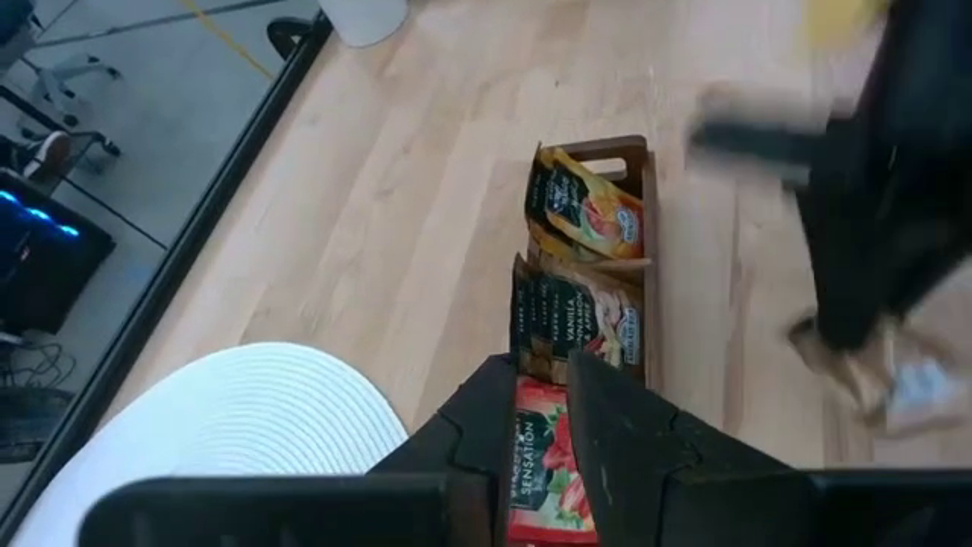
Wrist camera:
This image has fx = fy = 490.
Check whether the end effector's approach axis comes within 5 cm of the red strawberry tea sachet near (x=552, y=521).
No
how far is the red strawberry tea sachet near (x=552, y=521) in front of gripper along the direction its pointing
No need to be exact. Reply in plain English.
The approach depth from the fingertips to the red strawberry tea sachet near (x=552, y=521) is about 7 cm.
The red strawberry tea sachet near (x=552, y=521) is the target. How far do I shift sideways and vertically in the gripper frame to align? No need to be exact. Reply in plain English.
To center the red strawberry tea sachet near (x=552, y=521) on the tool axis, the gripper moves 2 cm to the right and 12 cm down.
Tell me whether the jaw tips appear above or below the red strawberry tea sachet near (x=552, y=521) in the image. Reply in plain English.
The jaw tips appear above the red strawberry tea sachet near (x=552, y=521) in the image.
